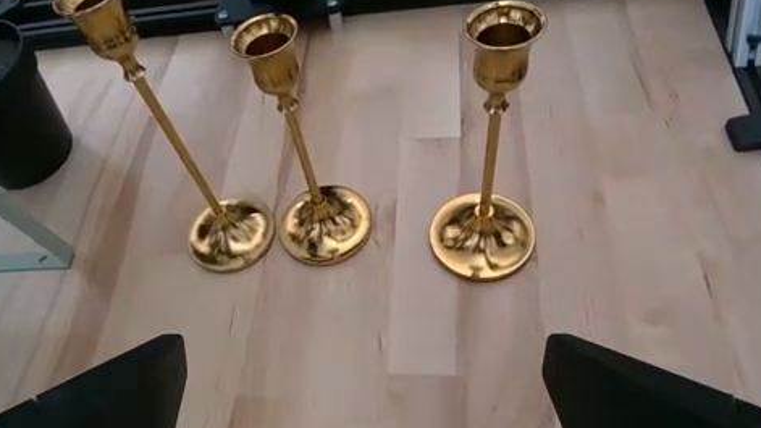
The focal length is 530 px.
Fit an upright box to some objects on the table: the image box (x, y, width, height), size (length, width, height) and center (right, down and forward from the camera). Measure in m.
gold candlestick holder: [430, 0, 116, 281]; [0.063, 0.061, 0.159]; [0.059, -0.028, 0.296] m

